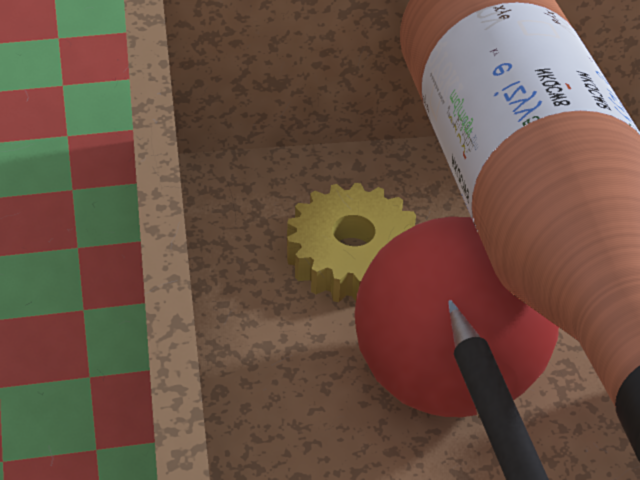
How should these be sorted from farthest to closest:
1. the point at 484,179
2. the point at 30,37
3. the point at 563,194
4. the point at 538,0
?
1. the point at 30,37
2. the point at 538,0
3. the point at 484,179
4. the point at 563,194

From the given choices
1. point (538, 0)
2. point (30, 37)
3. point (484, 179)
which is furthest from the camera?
point (30, 37)

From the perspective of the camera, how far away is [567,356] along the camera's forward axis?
559 millimetres

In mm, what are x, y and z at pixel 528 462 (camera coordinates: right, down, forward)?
(60, 64, 432)

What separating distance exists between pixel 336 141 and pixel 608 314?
0.240 meters

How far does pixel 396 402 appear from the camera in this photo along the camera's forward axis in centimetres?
54.3

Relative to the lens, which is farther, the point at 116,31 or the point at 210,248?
the point at 116,31

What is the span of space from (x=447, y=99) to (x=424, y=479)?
0.131m

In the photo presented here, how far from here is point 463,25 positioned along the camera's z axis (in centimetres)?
52.3

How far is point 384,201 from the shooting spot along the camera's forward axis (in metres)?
0.592

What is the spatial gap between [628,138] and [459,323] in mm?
78

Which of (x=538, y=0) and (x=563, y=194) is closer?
(x=563, y=194)

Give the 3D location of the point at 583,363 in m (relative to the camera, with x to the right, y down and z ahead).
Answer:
(0.097, 0.046, 0.557)

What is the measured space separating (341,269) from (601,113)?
138 mm

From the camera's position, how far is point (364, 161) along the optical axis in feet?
2.055

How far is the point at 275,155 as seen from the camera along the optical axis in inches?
24.69

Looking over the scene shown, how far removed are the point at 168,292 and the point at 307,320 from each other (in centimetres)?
15.2

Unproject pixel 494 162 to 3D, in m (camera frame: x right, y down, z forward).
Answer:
(0.054, -0.024, 0.466)

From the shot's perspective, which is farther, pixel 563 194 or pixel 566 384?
pixel 566 384

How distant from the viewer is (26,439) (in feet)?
1.740

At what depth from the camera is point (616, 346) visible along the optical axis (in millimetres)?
405

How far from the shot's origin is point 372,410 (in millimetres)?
540

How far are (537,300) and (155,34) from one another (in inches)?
6.08
